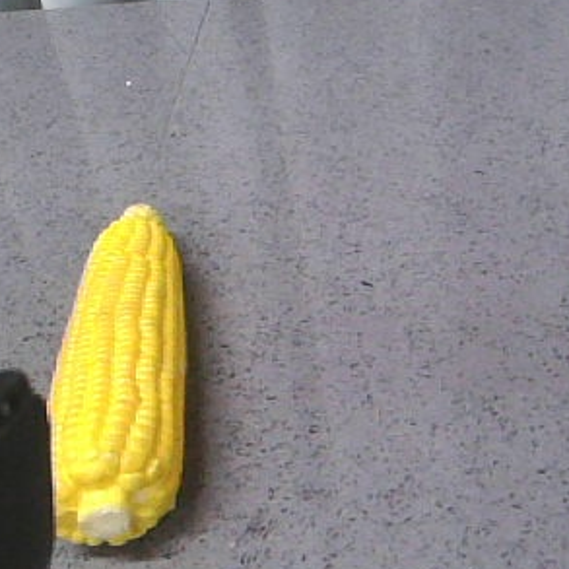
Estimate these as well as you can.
The distance between the lens and the corn is 34.3 cm.
The width across the corn works out to 4.8 cm.
